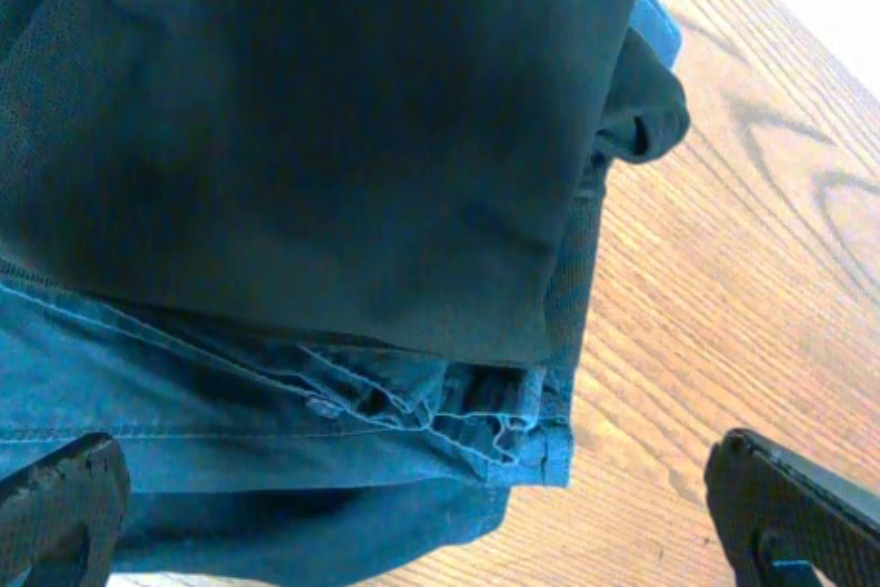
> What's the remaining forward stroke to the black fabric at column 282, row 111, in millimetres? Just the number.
93
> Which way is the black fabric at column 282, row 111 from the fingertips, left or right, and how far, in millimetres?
left: 36
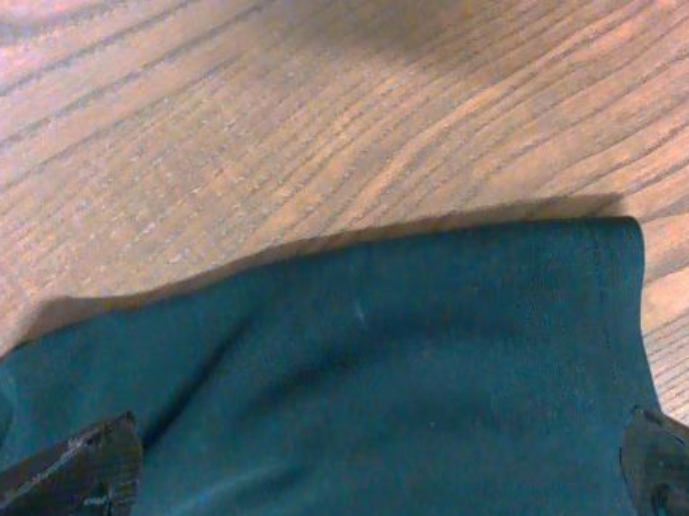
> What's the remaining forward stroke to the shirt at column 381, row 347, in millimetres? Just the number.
115
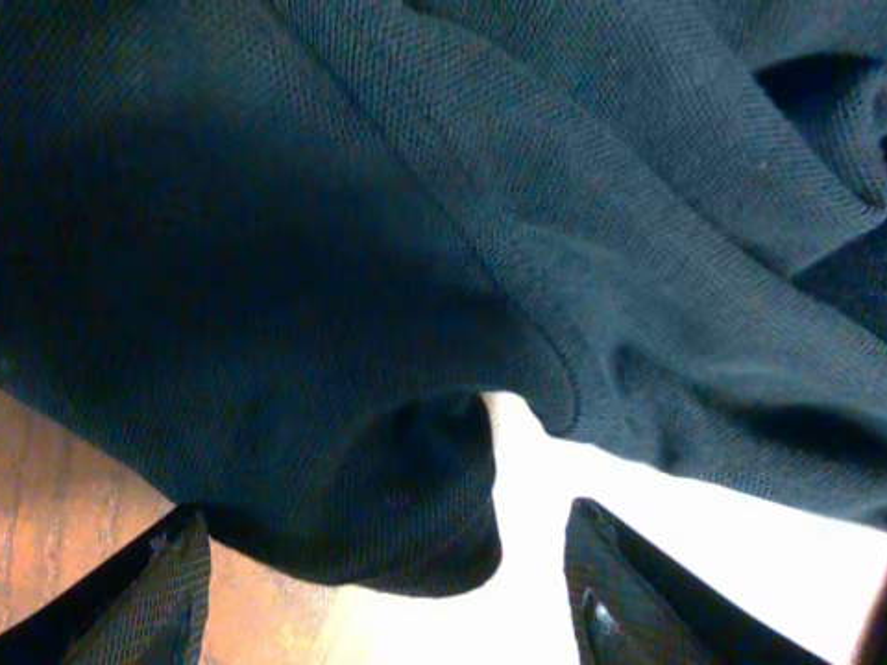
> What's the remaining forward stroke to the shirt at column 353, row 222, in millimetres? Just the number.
19
